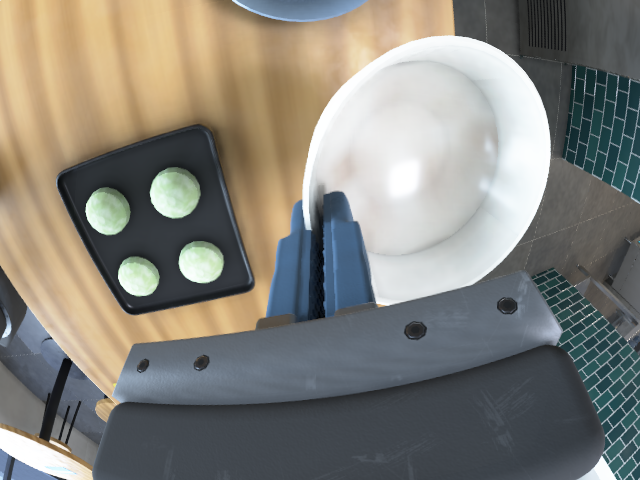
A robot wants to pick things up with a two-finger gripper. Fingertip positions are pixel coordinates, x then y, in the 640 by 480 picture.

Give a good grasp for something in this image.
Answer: [[88, 184], [135, 226]]

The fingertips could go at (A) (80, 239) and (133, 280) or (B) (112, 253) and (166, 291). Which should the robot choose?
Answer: B

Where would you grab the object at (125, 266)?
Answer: [[114, 257], [167, 281]]

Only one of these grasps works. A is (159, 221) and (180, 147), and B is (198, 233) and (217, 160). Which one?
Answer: A

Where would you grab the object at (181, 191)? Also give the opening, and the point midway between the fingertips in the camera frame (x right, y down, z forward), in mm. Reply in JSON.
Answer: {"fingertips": [[146, 173], [207, 203]], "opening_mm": 69, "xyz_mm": [-140, -50, 282]}

